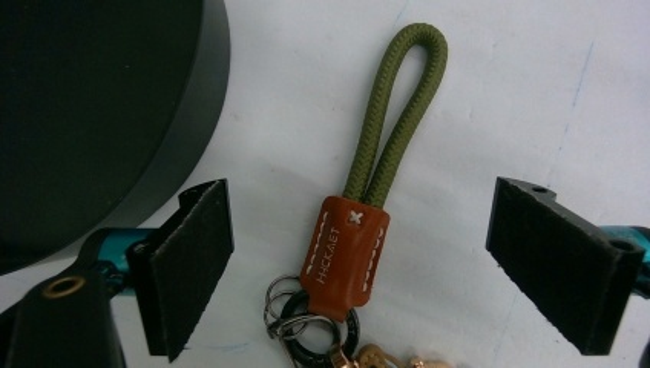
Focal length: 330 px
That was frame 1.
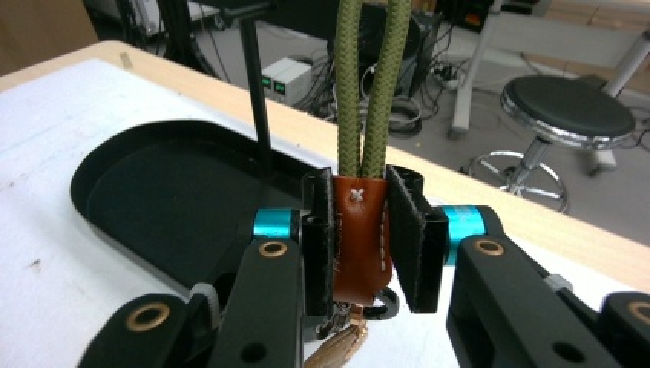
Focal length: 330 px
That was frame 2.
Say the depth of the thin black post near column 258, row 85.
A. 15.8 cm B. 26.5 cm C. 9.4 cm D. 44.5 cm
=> B.
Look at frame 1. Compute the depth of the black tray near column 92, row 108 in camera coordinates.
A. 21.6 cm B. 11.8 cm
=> B.
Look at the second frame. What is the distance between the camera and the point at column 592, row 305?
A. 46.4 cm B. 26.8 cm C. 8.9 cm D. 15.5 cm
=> B.
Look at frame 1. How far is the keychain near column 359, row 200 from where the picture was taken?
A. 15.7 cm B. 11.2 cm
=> B.
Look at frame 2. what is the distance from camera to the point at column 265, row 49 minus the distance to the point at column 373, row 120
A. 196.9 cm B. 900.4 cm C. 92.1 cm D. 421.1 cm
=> A.
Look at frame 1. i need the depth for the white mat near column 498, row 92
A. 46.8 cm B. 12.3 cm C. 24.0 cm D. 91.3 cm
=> B.
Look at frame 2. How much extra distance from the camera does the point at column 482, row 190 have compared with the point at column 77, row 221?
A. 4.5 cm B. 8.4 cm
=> B.
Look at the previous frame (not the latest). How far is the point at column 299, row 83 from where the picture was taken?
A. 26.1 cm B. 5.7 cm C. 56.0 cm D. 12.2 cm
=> D.
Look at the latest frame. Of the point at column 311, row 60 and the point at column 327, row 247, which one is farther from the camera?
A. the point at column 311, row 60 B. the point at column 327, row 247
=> A.
